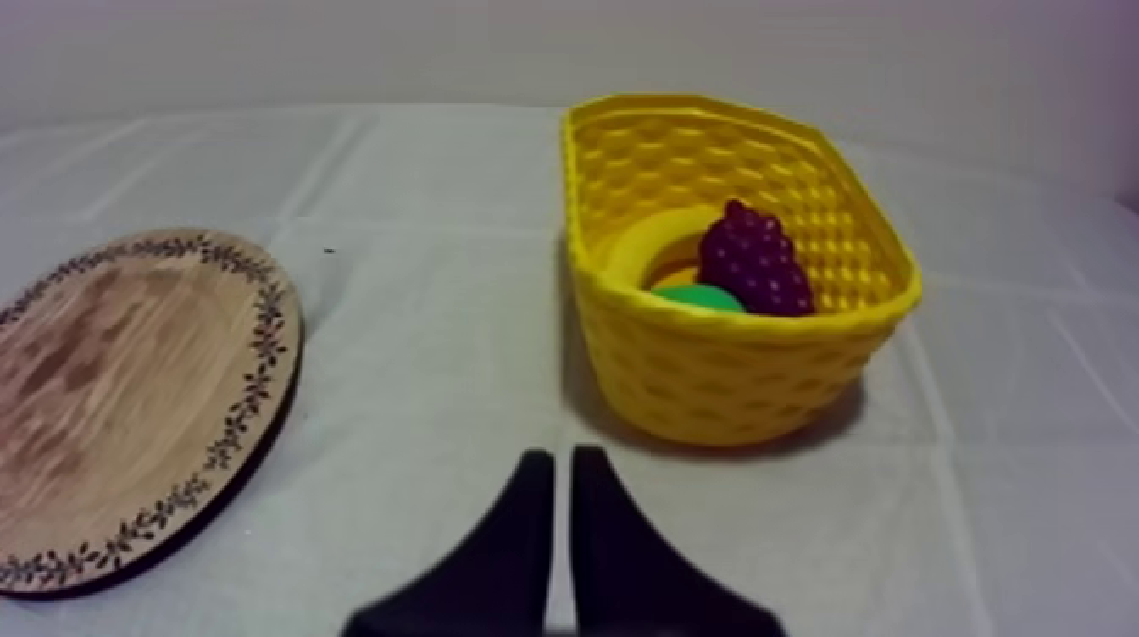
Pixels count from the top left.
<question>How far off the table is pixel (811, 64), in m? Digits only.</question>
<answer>0.075</answer>
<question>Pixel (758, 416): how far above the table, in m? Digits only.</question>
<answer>0.038</answer>
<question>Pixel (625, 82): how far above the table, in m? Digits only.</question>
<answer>0.033</answer>
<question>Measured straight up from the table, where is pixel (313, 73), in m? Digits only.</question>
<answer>0.032</answer>
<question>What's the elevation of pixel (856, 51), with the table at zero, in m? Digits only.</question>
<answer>0.097</answer>
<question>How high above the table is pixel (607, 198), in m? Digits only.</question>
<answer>0.040</answer>
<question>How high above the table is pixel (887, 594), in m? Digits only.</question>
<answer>0.000</answer>
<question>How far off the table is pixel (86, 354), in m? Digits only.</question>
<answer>0.000</answer>
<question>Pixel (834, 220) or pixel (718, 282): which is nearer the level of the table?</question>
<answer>pixel (718, 282)</answer>
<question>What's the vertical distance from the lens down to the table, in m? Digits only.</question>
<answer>0.271</answer>
